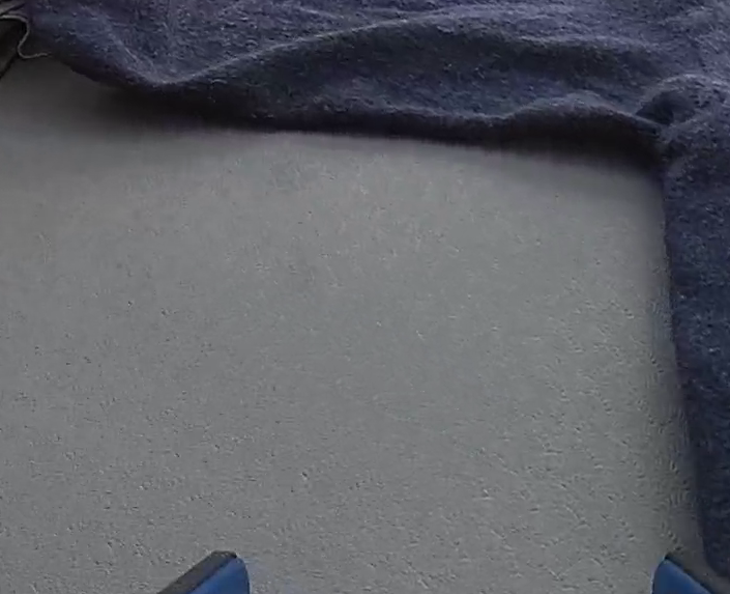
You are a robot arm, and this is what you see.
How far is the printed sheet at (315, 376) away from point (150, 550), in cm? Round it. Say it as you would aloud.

not in this picture

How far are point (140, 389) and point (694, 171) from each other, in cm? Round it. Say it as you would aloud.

twenty centimetres

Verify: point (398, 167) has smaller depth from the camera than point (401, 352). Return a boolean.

false

